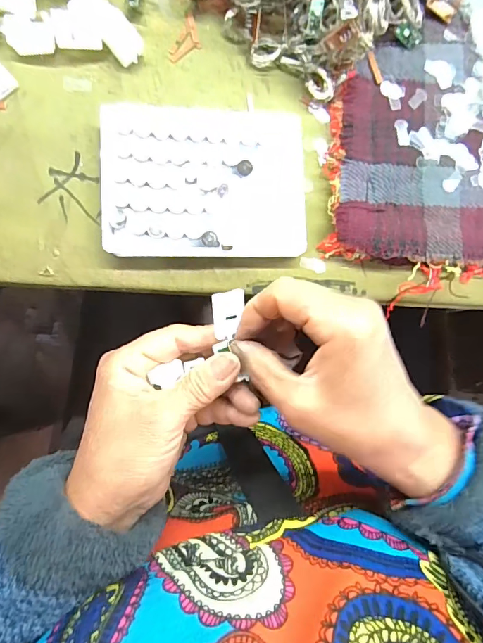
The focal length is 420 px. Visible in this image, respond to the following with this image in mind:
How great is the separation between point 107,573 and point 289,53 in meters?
0.345

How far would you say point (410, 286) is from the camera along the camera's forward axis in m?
0.297

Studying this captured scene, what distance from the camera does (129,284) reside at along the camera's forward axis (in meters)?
0.274

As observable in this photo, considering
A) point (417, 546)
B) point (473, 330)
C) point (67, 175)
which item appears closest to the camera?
point (417, 546)

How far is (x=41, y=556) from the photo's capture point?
21.0 cm

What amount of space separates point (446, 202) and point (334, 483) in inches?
9.13

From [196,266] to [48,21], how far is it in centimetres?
17.9

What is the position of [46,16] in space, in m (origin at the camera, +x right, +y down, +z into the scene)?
(-0.122, -0.192, 0.264)

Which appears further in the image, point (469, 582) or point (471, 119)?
point (471, 119)

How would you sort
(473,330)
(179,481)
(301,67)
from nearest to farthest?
1. (301,67)
2. (179,481)
3. (473,330)

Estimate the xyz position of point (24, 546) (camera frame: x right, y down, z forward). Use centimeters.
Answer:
(-11.0, 11.4, 21.2)

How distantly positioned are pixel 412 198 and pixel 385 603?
24.8cm

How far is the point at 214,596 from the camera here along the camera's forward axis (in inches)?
8.61

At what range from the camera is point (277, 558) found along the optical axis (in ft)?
0.774

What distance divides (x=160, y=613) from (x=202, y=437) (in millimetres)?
206

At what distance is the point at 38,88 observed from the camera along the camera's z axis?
0.887 feet

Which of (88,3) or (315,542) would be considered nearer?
(315,542)

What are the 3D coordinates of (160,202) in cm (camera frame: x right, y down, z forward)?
(-5.1, -7.5, 26.4)

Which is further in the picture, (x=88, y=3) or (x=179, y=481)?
(x=179, y=481)

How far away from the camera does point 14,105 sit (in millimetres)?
267

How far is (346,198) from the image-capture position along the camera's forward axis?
0.286 metres

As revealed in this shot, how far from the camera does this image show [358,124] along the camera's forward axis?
0.294 metres

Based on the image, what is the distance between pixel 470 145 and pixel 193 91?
20.3 centimetres
